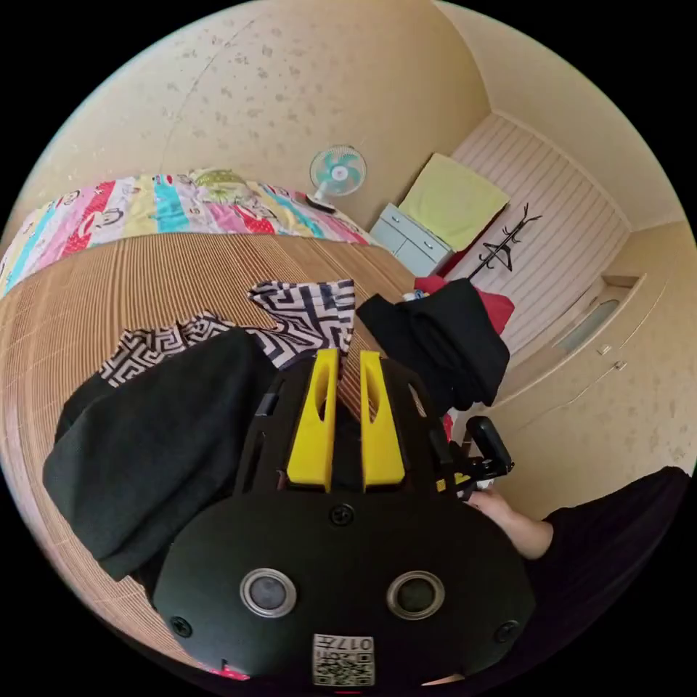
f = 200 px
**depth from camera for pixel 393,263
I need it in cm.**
139.1 cm or so.

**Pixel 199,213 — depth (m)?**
0.658 m, roughly.

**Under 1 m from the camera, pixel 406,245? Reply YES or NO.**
NO.

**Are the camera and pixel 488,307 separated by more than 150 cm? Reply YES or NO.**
NO.

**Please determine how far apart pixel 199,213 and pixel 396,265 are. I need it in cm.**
They're about 129.1 cm apart.

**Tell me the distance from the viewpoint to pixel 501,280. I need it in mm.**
Maybe 2350 mm.

